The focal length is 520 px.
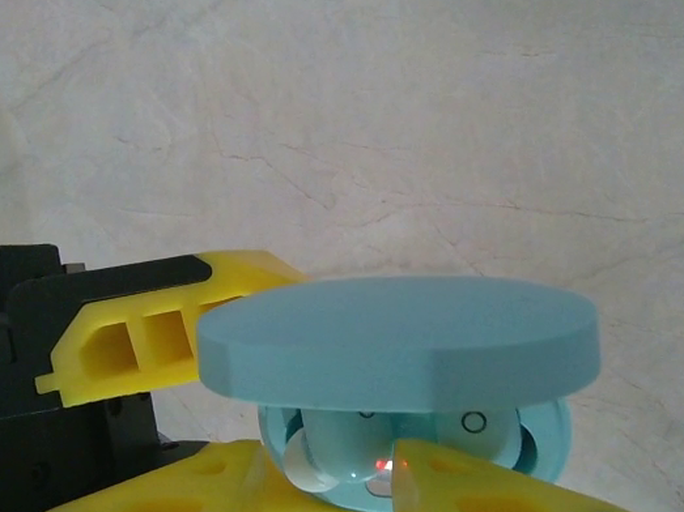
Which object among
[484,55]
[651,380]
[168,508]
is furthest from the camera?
[484,55]

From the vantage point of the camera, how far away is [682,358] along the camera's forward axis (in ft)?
0.844

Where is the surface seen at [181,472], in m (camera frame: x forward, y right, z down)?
(0.074, -0.024, 0.032)

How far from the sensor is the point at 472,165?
0.293 meters

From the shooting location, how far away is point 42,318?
0.327 ft

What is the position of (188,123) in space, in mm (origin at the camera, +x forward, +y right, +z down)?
(372, -112, -97)

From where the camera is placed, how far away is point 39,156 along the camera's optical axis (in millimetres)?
443

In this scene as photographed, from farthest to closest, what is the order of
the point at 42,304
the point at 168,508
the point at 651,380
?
the point at 651,380 → the point at 42,304 → the point at 168,508

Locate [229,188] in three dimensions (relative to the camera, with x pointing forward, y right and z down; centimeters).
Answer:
(36.1, -7.9, -4.7)

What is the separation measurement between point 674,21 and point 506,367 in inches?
10.29

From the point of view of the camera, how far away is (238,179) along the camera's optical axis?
0.357 m

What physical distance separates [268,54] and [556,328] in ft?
1.035

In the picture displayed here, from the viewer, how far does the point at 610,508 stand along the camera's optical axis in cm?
6.6

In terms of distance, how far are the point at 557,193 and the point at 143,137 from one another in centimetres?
29.6

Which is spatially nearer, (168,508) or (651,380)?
(168,508)

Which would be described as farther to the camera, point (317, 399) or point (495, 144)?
point (495, 144)

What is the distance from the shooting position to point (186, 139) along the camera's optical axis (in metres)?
0.374

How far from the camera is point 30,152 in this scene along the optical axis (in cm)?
44.7

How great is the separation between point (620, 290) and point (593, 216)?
0.040 metres

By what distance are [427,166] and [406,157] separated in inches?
0.55

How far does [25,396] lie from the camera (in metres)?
0.101

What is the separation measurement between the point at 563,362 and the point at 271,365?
0.039 meters

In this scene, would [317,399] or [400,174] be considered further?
[400,174]
